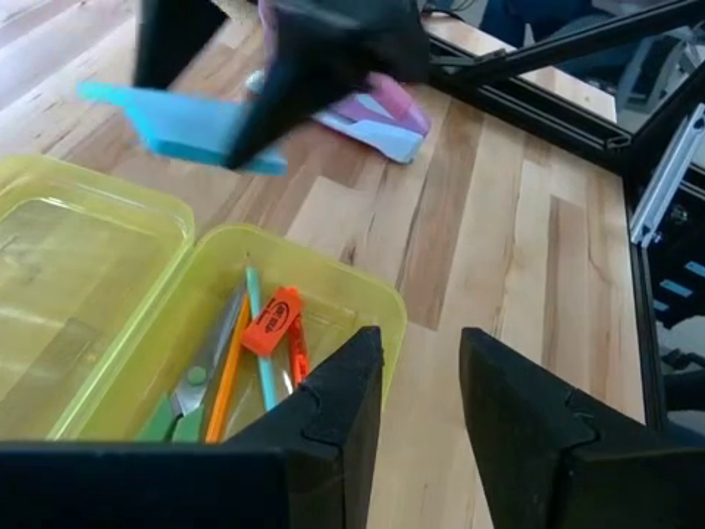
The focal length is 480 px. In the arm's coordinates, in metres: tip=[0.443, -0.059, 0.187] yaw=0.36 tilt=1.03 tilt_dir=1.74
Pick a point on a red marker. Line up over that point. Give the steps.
Red marker: pixel (298, 351)
Where the gripper would land: (292, 512)
Error right in the picture: about -0.009 m
Error up in the picture: about 0.091 m
Picture right, in the arm's axes = (cos(yaw), sin(yaw)) = (cos(0.36), sin(0.36)) = (0.936, 0.352)
Picture up, in the arm's axes = (-sin(yaw), cos(yaw)) = (-0.352, 0.936)
Move = error right * picture right + error up * picture up = -0.009 * (0.936, 0.352) + 0.091 * (-0.352, 0.936) = (-0.040, 0.082) m
Goal = tip + move = (0.443, -0.059) + (-0.040, 0.082) = (0.403, 0.023) m
Length of the move = sqrt((-0.040)^2 + 0.082^2) = 0.091 m
Lined up before the move (within 0.02 m)? 0.091 >= 0.02, so no
